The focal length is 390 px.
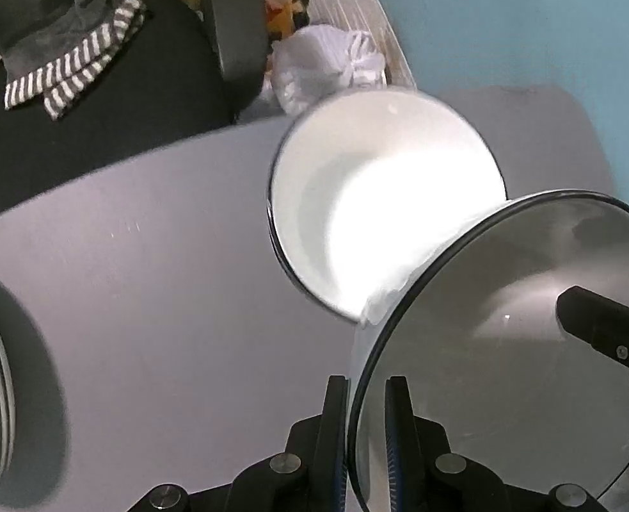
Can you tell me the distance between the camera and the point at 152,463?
0.685ft

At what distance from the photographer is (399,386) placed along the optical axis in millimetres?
108

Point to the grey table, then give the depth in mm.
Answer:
(162, 302), 224 mm

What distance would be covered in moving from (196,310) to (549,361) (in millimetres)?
189

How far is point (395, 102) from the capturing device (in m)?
0.190

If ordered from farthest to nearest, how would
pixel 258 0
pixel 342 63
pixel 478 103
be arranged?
1. pixel 342 63
2. pixel 258 0
3. pixel 478 103

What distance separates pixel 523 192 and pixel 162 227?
0.827 feet

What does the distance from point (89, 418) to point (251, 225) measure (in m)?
0.163

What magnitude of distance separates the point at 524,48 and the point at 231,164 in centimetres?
33.5

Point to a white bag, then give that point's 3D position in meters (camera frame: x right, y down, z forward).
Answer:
(329, 65), at (0.017, -0.323, 0.613)

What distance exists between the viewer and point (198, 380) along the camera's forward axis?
220 mm

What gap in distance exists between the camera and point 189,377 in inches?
8.65

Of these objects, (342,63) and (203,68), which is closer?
(203,68)

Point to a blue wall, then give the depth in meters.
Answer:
(623,14), 0.203 meters

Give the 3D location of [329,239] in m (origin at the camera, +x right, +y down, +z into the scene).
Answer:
(0.008, -0.009, 0.222)

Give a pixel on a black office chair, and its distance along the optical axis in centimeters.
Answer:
[111,97], 46.2 centimeters

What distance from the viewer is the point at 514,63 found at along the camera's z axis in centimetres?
36.1

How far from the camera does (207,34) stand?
481mm

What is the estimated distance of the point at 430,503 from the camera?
6.6 cm

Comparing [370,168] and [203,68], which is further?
[203,68]

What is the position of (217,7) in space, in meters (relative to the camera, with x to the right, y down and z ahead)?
(-0.100, -0.239, 0.316)
